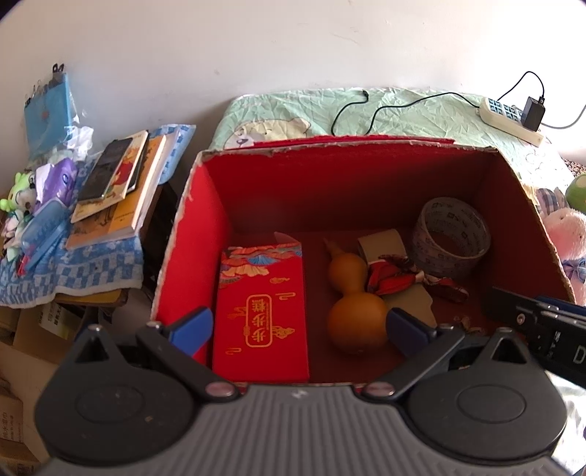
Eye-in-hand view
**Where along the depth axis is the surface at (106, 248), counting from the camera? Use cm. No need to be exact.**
35

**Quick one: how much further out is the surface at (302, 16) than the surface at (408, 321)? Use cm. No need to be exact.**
30

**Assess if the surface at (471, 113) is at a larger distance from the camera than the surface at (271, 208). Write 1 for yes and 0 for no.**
1

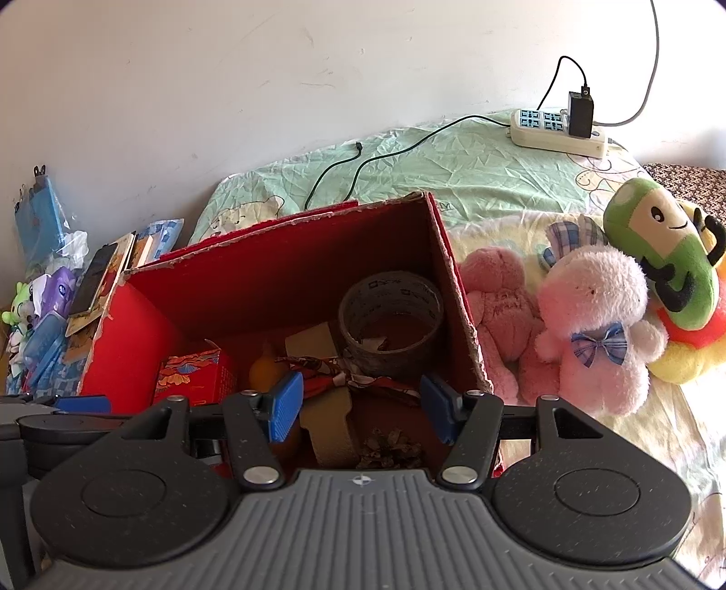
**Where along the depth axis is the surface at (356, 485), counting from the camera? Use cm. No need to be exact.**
5

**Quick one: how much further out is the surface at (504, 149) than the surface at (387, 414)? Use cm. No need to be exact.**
21

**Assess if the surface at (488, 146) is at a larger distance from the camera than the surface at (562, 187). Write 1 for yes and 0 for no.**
1

